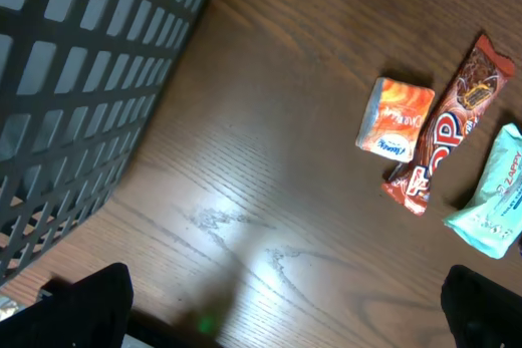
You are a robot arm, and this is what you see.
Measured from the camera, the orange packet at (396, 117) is 12.2 inches away.
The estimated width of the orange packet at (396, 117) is 2.3 inches.
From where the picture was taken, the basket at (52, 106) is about 6.8 inches away.
